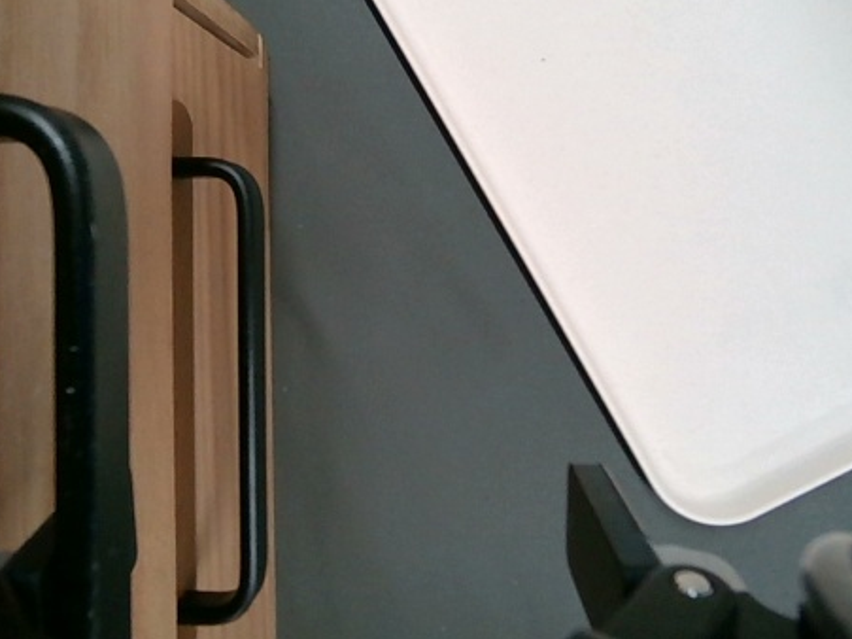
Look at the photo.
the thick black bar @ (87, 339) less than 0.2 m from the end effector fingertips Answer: yes
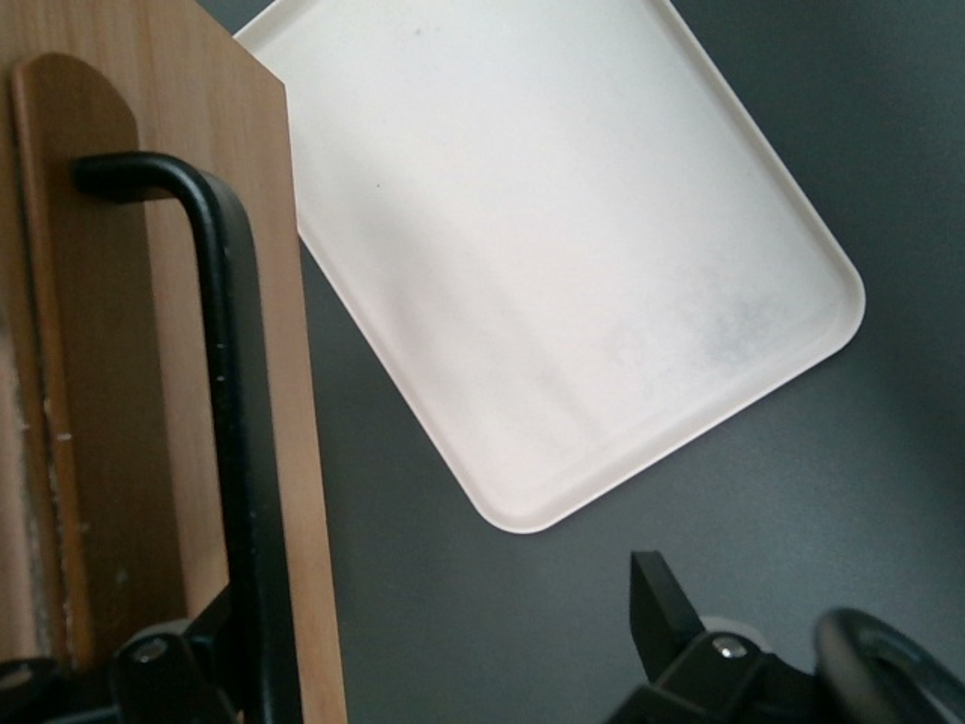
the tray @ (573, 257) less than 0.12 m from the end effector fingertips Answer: no
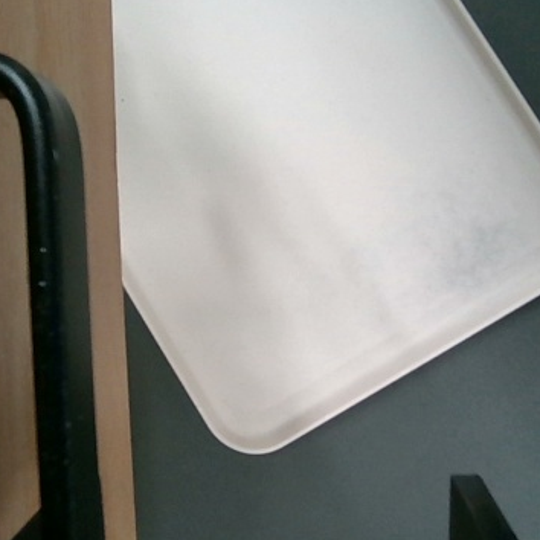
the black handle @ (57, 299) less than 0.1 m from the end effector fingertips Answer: yes
